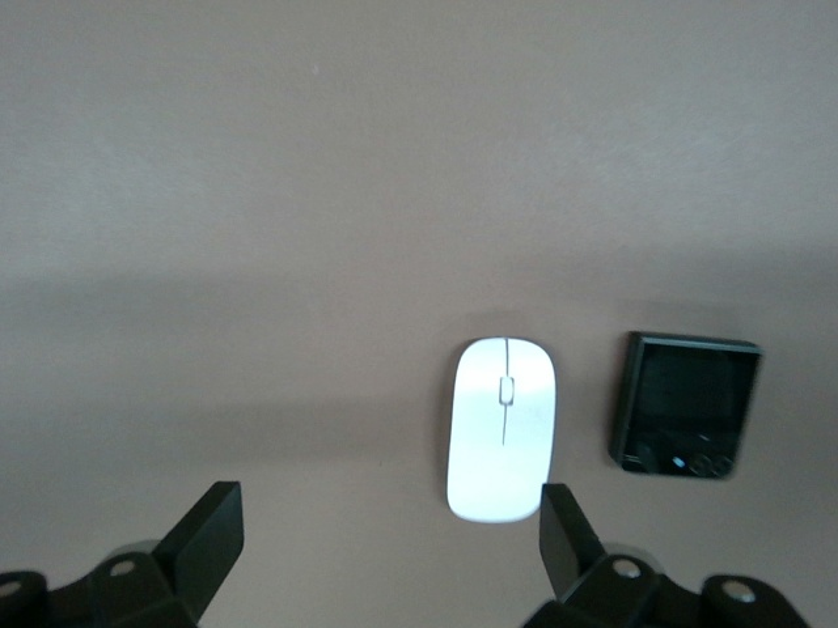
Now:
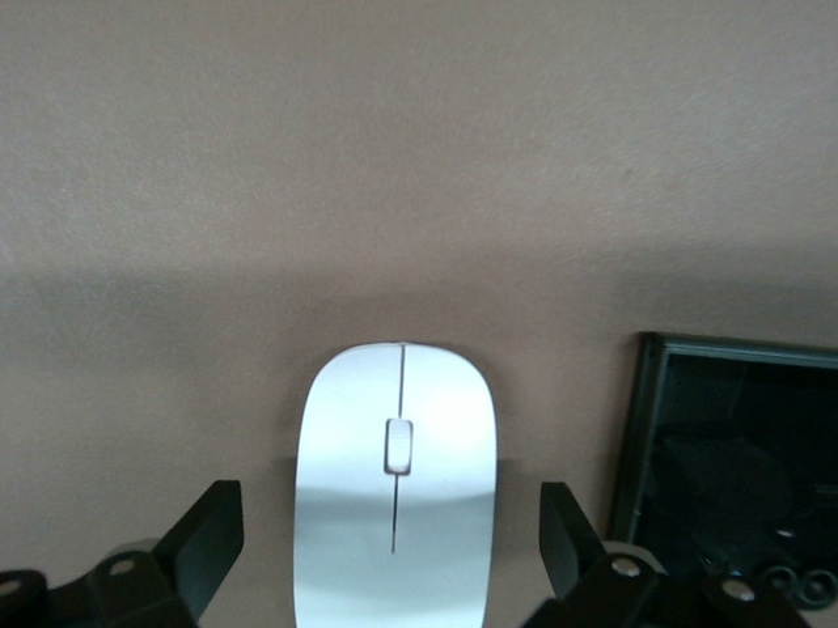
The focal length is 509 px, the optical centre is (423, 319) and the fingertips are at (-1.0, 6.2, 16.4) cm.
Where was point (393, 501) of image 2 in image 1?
[503, 418]
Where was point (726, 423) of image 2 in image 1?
[674, 382]
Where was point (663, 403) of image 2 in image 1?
[640, 373]
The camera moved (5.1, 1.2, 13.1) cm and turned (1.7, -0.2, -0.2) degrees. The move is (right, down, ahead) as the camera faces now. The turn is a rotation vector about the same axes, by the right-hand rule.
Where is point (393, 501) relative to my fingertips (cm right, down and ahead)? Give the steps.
Same point in image 1: (503, 418)
Lens distortion: small
Corrected for the turn = (503, 418) rotated by (-1.7, 0.2, 0.2) degrees = (505, 434)
Parallax in x = 505 − 393 = 112 px
Pixels from centre = 505 − 423 = 82 px
Depth = (focal length × move right − pixels from centre × move ahead) / parallax = (509 × 5.1 − 82 × 13.1) / 112 = (2595.9 − 1074.2) / 112 = 1521.7 / 112 = 13.6 cm
Right of the camera = (x − centre x) × depth / focal length = (393 − 423) × 13.6 / 509 = -0.8 cm
Down from the camera = (y − centre y) × depth / focal length = (501 − 319) × 13.6 / 509 = 4.9 cm
Offset = (right, down, depth) − fingertips = (-0.8, 4.9, 13.6) − (-1.0, 6.2, 16.4) = (0.2, -1.3, -2.8) cm
Would closing now pinch that exact spot? maybe
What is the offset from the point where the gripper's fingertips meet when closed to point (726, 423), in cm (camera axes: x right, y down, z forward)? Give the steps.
Same point in image 1: (674, 382)
Lens distortion: small
Corrected for the turn = (674, 382) rotated by (-1.7, 0.2, 0.2) degrees = (677, 398)
Parallax in x = 677 − 726 = -49 px
Pixels from centre = 677 − 423 = 254 px
Depth = (focal length × move right − pixels from centre × move ahead) / parallax = (509 × 5.1 − 254 × 13.1) / (-49) = (2595.9 − 3327.4) / (-49) = -731.5 / (-49) = 14.9 cm
Right of the camera = (x − centre x) × depth / focal length = (726 − 423) × 14.9 / 509 = 8.9 cm
Down from the camera = (y − centre y) × depth / focal length = (423 − 319) × 14.9 / 509 = 3.0 cm
Offset = (right, down, depth) − fingertips = (8.9, 3.0, 14.9) − (-1.0, 6.2, 16.4) = (9.9, -3.2, -1.5) cm
Would closing now pinch that exact spot? no
